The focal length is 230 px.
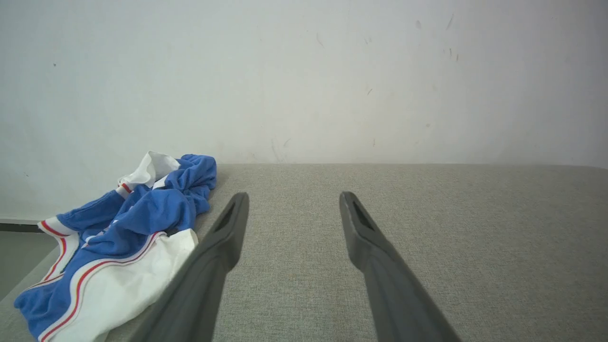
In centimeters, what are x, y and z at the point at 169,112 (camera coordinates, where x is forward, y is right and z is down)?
(59.7, -34.3, -13.4)

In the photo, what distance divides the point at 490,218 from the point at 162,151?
0.747 metres

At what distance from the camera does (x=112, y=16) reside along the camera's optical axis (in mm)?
488

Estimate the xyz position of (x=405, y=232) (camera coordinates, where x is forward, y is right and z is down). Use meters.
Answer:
(0.297, 0.130, 0.086)

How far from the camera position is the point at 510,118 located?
55.3 cm

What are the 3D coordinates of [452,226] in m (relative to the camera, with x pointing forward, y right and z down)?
(0.305, 0.196, 0.082)

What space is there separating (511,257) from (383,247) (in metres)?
0.296

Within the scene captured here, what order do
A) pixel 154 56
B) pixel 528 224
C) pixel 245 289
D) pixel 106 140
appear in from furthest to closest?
pixel 106 140 > pixel 154 56 > pixel 528 224 > pixel 245 289

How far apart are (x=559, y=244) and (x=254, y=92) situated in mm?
589

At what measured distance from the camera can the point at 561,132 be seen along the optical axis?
55.7 centimetres

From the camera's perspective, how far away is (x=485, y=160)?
611 millimetres

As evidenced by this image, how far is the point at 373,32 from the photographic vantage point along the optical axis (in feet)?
1.593

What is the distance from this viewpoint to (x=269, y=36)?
19.72 inches

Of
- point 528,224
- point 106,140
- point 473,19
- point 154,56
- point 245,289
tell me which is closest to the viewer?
point 245,289

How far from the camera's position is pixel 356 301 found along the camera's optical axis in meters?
0.226

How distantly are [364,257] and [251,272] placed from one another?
0.213 meters

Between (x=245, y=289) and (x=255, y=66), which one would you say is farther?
(x=255, y=66)

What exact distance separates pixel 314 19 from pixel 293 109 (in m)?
0.195

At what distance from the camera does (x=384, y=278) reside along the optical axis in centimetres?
6.5

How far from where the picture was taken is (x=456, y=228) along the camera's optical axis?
11.90 inches

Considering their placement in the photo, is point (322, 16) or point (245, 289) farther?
point (322, 16)

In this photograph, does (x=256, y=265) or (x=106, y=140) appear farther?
(x=106, y=140)

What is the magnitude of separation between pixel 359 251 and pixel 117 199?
1.184 ft
